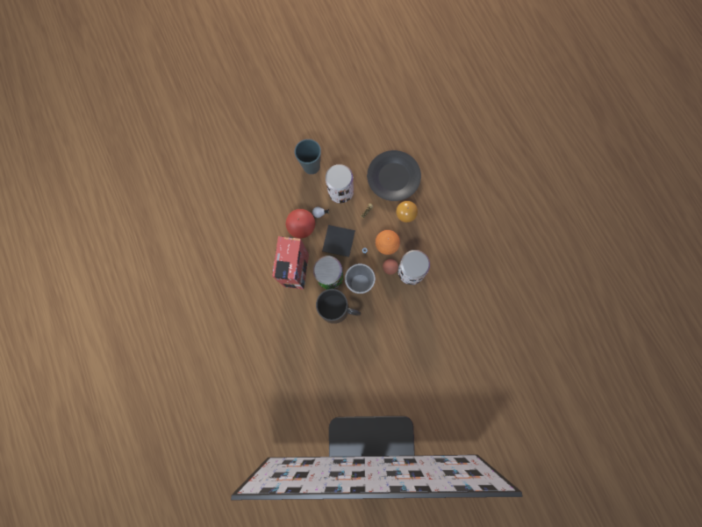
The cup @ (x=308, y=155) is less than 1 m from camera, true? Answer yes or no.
no
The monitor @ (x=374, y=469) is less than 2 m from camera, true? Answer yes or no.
yes
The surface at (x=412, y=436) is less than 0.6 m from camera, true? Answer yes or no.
no
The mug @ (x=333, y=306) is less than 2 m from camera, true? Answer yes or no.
yes
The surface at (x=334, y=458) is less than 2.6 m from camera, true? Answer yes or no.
yes
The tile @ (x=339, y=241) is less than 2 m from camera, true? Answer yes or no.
yes
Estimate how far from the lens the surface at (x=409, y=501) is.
1.2 m
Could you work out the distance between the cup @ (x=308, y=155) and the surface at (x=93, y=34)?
0.8 m
